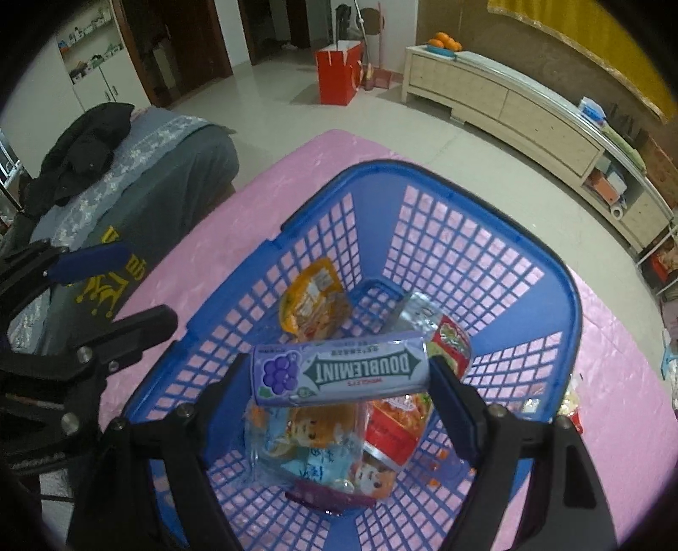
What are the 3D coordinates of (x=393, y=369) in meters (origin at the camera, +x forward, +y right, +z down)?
(0.102, 0.022, 0.033)

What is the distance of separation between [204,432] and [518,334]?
21.7 cm

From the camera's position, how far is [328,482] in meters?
0.137

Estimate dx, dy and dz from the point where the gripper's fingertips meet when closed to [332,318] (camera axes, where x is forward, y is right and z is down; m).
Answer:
(0.094, -0.008, -0.010)

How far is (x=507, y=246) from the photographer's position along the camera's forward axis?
0.135m

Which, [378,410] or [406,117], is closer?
[378,410]

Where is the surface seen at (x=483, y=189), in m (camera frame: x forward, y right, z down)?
(0.872, 0.579, -0.398)

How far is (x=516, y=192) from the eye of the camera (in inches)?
34.05

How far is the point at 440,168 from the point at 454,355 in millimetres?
955

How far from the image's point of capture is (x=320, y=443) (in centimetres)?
15.0

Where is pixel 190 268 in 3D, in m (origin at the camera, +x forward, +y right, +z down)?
(0.268, -0.175, -0.023)

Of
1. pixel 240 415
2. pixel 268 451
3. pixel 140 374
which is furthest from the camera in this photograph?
pixel 140 374

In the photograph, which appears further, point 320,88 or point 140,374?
point 320,88

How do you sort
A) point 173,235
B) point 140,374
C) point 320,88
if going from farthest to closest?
point 320,88
point 173,235
point 140,374

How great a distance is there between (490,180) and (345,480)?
3.749 feet

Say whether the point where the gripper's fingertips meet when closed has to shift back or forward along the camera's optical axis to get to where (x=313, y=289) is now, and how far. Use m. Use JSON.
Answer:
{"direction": "forward", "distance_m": 0.055}

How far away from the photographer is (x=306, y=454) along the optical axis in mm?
147

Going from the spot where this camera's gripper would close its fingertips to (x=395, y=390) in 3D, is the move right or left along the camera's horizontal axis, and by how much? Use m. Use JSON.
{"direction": "right", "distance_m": 0.022}

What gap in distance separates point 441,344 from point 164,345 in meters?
0.278

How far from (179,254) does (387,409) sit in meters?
0.297

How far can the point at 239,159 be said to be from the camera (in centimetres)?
101.6

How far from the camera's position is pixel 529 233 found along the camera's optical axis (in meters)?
0.124

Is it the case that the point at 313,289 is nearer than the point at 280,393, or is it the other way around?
the point at 280,393

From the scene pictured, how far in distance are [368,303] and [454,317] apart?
0.274 ft

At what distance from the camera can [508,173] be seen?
3.002 ft

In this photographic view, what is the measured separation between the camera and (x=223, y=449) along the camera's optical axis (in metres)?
0.066

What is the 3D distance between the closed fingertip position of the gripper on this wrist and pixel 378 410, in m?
0.061
